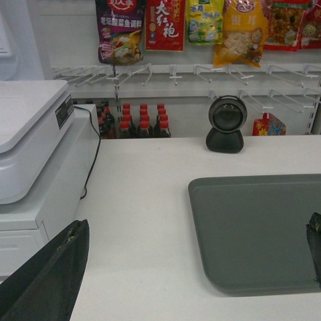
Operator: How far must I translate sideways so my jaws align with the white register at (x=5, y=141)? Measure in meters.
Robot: left by 0.185 m
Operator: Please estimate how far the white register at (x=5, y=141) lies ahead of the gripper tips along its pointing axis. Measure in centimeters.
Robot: 18.4 cm
